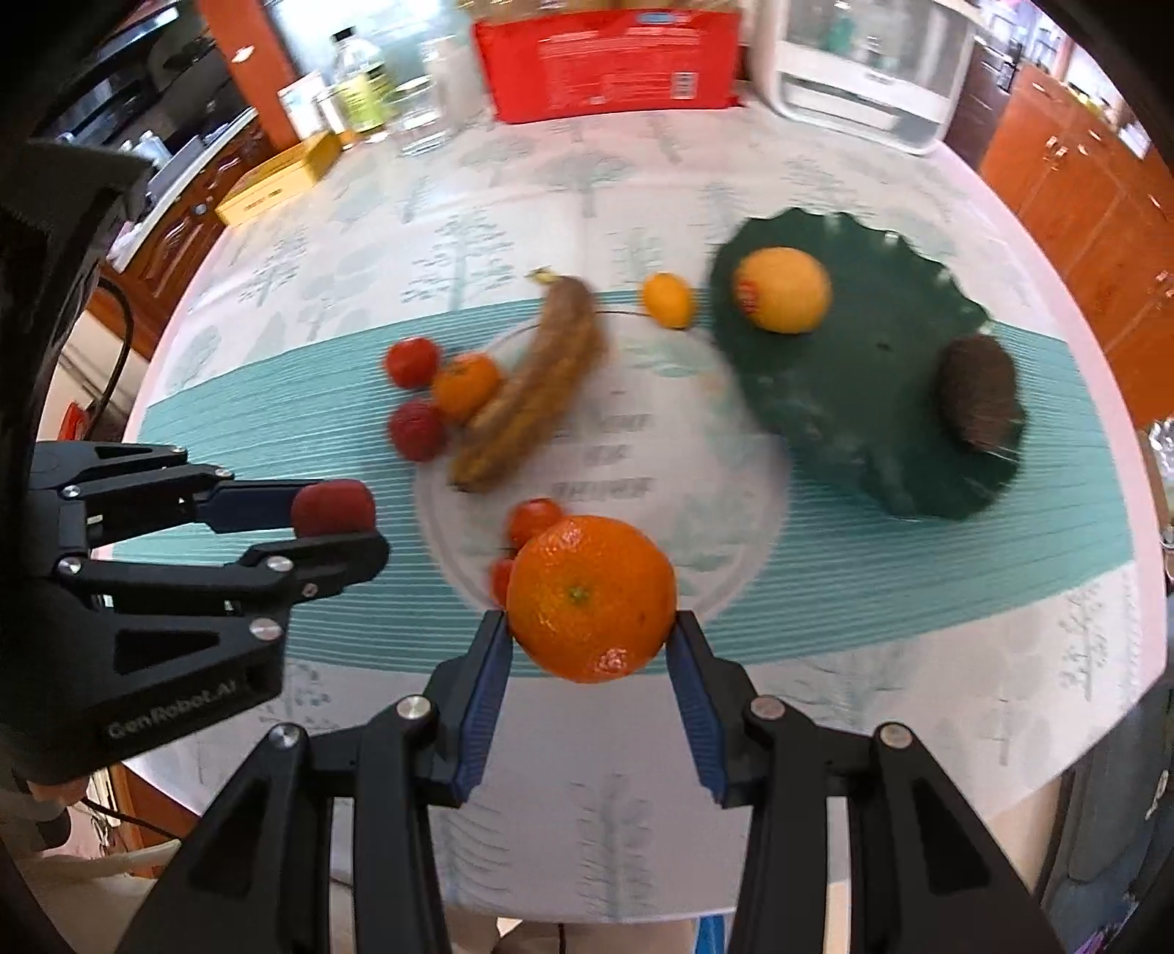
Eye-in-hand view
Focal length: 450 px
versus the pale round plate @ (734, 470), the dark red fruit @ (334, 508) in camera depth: closer
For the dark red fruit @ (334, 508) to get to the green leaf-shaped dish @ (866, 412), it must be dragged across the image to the right.
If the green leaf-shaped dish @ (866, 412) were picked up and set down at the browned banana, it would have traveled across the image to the left.
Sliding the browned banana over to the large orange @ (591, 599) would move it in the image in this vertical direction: down.
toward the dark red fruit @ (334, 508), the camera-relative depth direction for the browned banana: closer
